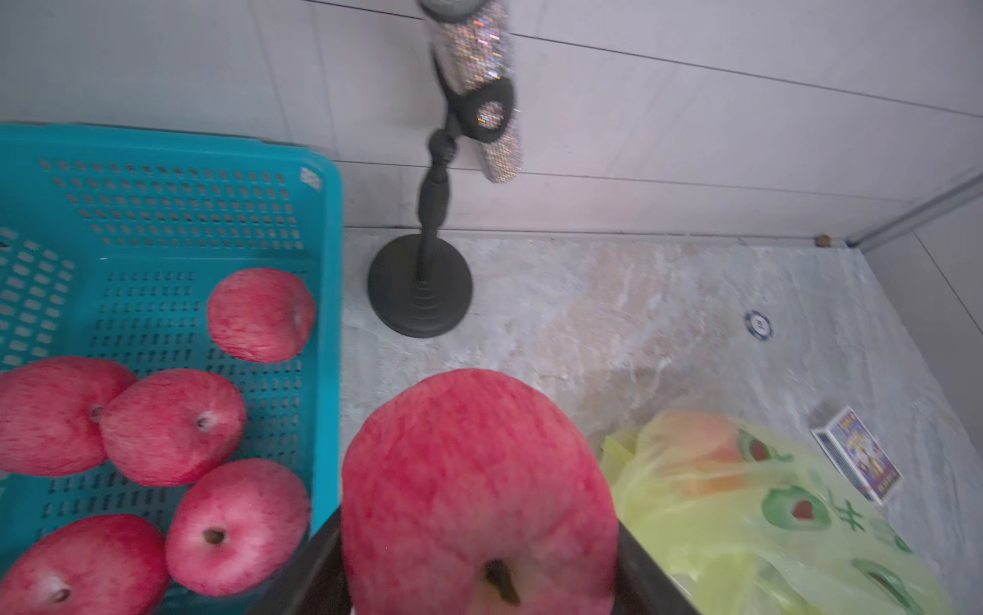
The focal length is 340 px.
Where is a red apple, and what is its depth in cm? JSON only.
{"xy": [243, 511], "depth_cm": 20.9}
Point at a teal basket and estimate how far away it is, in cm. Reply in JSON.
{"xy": [134, 214], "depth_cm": 28.9}
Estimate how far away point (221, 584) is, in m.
0.200
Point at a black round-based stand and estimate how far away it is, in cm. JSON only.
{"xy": [421, 308], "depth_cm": 34.7}
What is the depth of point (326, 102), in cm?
27.9
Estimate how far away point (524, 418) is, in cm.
8.1
